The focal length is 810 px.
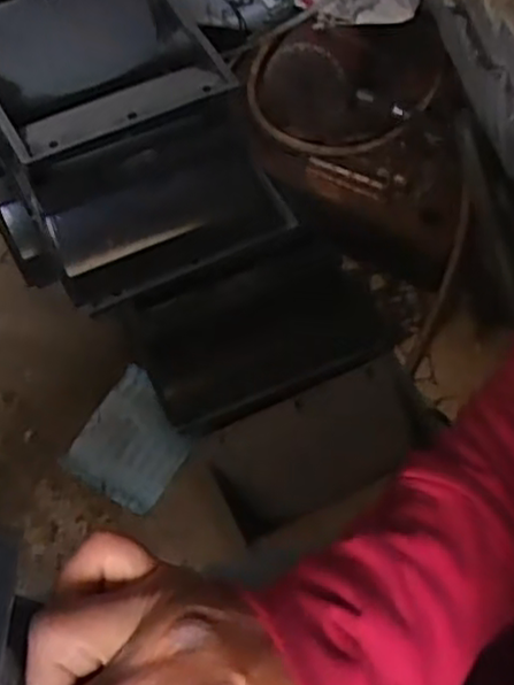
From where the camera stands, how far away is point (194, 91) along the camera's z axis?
0.845 meters

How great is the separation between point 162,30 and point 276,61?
136 mm

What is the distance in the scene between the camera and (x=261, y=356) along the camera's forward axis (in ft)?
2.782

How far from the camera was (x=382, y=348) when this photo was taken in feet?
2.973

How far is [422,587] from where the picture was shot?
0.291m

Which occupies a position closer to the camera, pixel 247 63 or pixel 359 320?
pixel 359 320

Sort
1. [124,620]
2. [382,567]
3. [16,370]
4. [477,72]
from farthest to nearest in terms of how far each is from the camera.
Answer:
[16,370]
[477,72]
[382,567]
[124,620]

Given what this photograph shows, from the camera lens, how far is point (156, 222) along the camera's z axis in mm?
810

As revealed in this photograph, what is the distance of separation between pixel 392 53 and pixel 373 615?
858mm

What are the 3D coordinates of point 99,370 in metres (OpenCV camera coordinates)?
(-0.181, 0.032, 0.942)

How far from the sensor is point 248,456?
0.834 m

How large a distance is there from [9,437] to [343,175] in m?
0.491

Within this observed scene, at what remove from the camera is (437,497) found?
1.056 ft

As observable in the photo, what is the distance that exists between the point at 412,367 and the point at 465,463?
24.26 inches

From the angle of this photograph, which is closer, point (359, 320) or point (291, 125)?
point (359, 320)

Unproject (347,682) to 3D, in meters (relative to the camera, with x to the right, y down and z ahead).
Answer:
(0.029, 0.109, 0.261)

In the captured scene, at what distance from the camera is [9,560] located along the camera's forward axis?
7.48 inches

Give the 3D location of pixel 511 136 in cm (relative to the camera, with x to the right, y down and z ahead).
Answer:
(26.0, -21.1, 82.2)

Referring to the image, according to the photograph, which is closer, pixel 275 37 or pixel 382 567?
pixel 382 567

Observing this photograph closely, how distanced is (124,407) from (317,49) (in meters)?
0.466

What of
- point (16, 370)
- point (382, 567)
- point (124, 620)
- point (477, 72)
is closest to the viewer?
point (124, 620)

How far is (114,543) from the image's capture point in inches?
10.77

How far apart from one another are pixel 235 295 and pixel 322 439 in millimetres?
174
